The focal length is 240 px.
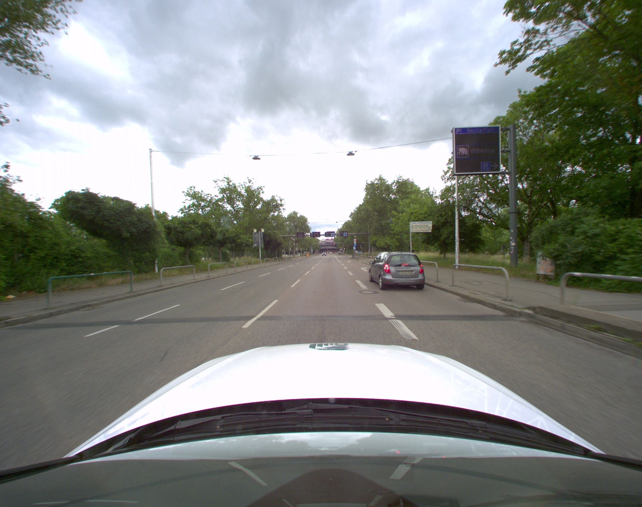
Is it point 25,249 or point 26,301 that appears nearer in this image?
point 26,301

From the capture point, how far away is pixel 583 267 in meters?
8.40

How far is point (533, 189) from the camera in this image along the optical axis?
54.4 ft

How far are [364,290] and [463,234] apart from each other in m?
14.0

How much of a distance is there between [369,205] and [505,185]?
33211mm

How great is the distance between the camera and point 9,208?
731cm

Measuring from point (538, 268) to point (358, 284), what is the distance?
7.80m

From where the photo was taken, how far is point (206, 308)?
23.3ft

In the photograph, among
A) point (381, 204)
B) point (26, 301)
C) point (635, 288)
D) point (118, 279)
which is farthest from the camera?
point (381, 204)

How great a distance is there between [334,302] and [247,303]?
2.79m

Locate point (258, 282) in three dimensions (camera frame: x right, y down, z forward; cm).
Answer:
(-360, 162, 1302)

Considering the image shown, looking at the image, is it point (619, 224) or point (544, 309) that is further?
point (619, 224)

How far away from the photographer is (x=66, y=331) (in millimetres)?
5320

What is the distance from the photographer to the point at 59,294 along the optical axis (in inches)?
380

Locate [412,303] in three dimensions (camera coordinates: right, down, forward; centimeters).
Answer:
(258, 150, 711)

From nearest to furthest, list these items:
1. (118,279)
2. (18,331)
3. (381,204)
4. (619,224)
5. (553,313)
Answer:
(553,313) < (18,331) < (619,224) < (118,279) < (381,204)

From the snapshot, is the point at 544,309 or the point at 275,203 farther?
the point at 275,203

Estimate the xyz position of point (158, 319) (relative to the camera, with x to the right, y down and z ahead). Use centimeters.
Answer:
(-418, 166, 601)

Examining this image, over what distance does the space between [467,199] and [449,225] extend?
7.70 ft

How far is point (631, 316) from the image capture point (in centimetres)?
470

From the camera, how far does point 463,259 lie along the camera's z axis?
17.7 metres

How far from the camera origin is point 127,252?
14.8 meters

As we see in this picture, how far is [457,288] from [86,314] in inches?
476
